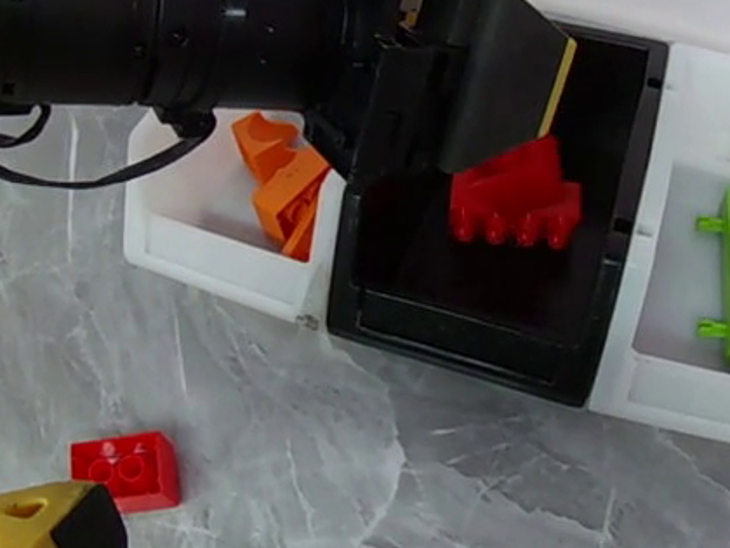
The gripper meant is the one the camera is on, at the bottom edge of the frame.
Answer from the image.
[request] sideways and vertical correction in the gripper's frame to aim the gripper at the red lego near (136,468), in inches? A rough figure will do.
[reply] 5 to the left, then 7 down
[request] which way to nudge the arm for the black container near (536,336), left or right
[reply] right
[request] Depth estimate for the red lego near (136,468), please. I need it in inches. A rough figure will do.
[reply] 12
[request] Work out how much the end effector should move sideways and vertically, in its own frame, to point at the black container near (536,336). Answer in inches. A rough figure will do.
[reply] 2 to the right, then 4 down
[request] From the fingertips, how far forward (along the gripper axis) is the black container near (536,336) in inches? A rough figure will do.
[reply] 7
